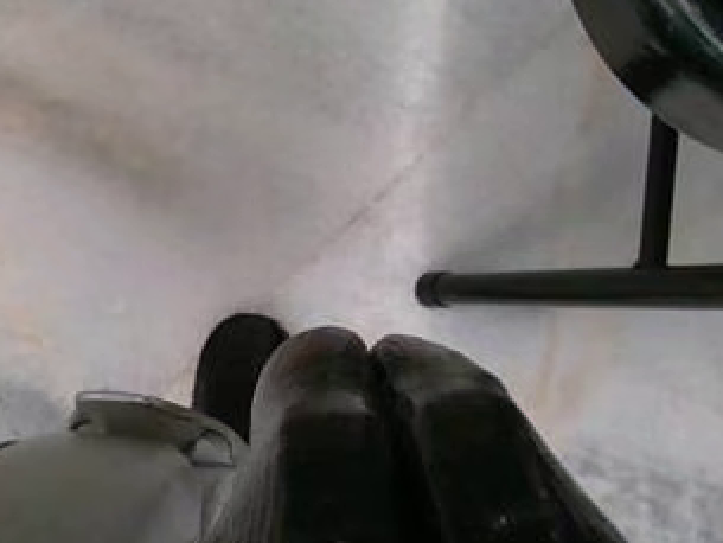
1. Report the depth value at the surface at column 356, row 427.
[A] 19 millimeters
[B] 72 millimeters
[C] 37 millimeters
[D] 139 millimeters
[B] 72 millimeters
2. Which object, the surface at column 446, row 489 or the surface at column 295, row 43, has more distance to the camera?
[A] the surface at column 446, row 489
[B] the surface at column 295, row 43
[B] the surface at column 295, row 43
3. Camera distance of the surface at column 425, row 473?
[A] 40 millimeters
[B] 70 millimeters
[B] 70 millimeters
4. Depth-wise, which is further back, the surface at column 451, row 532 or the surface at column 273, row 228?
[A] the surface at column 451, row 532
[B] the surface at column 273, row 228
[B] the surface at column 273, row 228
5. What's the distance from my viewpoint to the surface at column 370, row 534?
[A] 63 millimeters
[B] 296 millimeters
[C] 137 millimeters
[A] 63 millimeters
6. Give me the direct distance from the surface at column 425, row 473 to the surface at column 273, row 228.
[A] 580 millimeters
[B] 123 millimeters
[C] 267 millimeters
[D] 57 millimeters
[A] 580 millimeters
